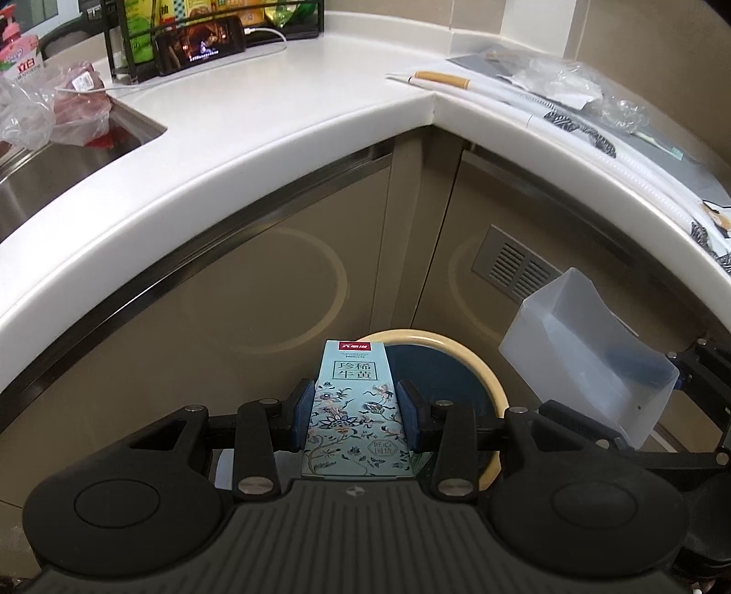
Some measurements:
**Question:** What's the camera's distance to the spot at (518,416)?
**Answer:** 3.5 inches

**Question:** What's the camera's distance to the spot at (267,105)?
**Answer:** 10.6 inches

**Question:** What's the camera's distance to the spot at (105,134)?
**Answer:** 14.7 inches

